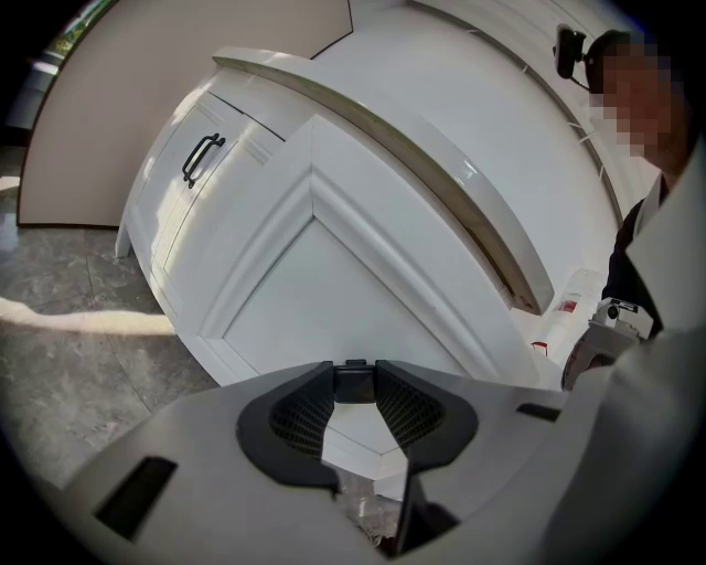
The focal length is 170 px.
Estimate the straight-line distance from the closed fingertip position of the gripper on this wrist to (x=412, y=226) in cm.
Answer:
10.4

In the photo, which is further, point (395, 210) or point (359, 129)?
point (359, 129)

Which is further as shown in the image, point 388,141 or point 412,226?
point 388,141

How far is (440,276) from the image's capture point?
0.409 ft

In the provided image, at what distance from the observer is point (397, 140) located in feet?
0.59

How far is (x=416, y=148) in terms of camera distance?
0.17 metres

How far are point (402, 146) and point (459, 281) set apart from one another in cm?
19.3

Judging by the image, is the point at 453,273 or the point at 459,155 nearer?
the point at 453,273

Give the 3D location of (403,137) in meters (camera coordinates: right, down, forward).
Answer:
(0.064, -0.184, 0.168)

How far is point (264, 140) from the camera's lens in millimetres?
225

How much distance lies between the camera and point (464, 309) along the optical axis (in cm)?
12.6

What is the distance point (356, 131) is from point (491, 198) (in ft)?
0.72

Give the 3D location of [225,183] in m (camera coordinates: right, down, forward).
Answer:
(-0.241, -0.185, 0.243)

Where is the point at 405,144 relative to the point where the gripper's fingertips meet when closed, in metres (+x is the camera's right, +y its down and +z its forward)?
(0.061, -0.234, 0.066)

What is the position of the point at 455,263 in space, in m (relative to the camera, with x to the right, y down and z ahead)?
(0.083, -0.015, 0.123)

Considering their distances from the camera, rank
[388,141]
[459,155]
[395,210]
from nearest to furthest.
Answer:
[395,210], [459,155], [388,141]

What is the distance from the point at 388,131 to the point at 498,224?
0.621ft

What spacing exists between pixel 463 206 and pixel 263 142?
1.139 ft

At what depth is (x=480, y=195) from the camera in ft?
0.55

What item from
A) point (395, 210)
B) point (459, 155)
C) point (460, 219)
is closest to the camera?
point (395, 210)

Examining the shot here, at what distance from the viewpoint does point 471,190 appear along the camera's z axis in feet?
0.55

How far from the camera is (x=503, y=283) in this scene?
0.23m

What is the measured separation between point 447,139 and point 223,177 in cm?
38.1

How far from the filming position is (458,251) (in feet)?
0.40

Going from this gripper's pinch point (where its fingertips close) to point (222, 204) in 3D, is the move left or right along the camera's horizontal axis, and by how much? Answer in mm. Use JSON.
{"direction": "left", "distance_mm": 253}
